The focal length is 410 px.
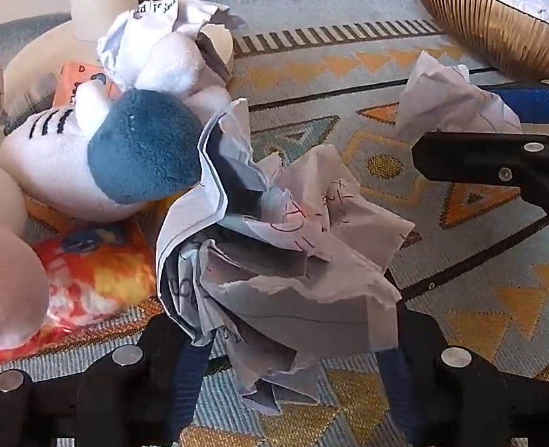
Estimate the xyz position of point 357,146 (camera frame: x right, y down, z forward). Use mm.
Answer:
(42, -39, 204)

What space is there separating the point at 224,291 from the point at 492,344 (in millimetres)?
116

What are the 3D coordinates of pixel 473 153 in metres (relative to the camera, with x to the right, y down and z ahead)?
(0.067, -0.022, 0.126)

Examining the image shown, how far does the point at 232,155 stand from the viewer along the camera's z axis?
8.4 centimetres

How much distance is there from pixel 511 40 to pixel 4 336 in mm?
289

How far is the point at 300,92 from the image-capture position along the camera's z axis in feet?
0.74

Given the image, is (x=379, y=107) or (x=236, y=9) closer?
(x=379, y=107)

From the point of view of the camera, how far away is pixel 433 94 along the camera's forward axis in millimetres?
138

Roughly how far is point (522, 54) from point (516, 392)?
0.754ft

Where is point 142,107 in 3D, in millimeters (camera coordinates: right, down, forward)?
(-37, -32, 108)

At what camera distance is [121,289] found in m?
0.12

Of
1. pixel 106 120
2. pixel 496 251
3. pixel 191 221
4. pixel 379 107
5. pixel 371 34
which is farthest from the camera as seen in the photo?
pixel 371 34

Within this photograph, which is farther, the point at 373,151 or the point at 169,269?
the point at 373,151

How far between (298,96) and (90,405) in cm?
19.4

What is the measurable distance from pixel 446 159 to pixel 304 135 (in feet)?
0.28

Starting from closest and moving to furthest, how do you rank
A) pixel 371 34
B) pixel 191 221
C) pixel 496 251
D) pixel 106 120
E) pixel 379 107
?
pixel 191 221, pixel 106 120, pixel 496 251, pixel 379 107, pixel 371 34

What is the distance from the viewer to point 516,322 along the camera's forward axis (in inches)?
5.78

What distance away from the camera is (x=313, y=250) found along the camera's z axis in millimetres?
88

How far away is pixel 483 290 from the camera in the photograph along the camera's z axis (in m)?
0.16

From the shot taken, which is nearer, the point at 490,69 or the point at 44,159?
the point at 44,159

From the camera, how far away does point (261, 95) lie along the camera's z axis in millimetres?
221

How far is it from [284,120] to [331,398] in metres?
0.14

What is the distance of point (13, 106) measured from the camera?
0.565 ft
